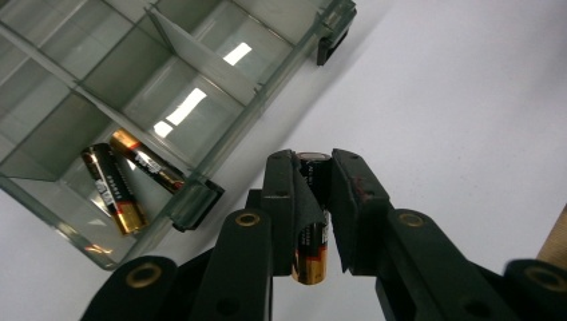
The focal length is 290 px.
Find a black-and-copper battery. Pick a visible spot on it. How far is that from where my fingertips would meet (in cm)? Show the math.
Where the fingertips would meet: pixel (308, 180), depth ≈ 11.4 cm
Black-and-copper battery: pixel (96, 155), depth ≈ 14.5 cm
Ahead = object depth − fingertip depth = 14.5 − 11.4 = 3.1 cm
Right of the fingertips ≈ -10.4 cm
Down from the fingertips ≈ -1.0 cm
Total distance = √(ahead² + right² + down²) = √(3.1² + (-10.4)² + (-1.0)²) = 10.9 cm
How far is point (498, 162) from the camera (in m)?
0.178
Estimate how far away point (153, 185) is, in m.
0.158
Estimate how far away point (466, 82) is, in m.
0.184
